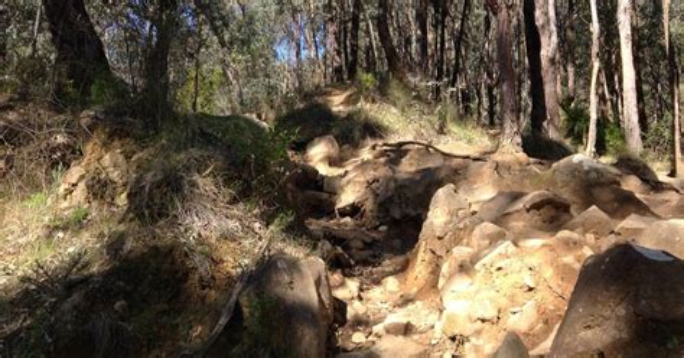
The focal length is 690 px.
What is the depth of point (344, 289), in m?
5.78
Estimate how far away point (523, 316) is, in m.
4.48
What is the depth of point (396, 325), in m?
5.08
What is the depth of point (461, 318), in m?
4.82
